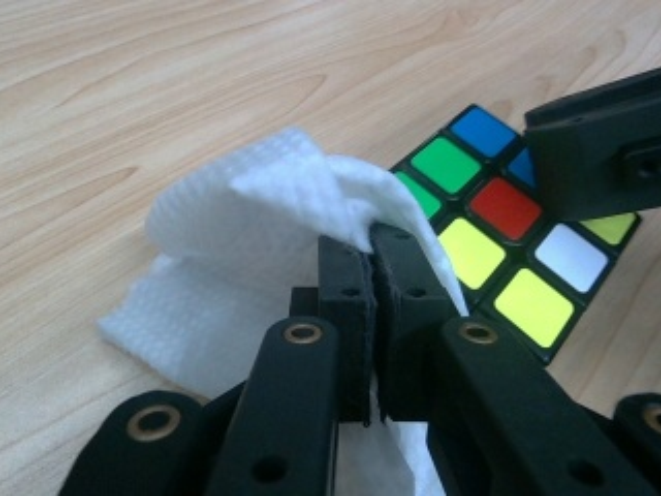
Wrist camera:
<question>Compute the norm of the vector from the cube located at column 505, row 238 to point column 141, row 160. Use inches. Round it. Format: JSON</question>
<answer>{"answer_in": 5}</answer>
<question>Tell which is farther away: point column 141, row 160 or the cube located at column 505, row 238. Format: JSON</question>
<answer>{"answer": "point column 141, row 160"}</answer>
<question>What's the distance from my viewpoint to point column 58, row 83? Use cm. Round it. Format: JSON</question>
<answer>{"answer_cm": 19}</answer>
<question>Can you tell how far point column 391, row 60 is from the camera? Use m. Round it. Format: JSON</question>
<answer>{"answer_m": 0.23}</answer>
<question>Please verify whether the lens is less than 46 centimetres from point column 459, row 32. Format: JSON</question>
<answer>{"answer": true}</answer>
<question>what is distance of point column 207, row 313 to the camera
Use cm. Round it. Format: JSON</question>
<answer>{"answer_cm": 11}</answer>
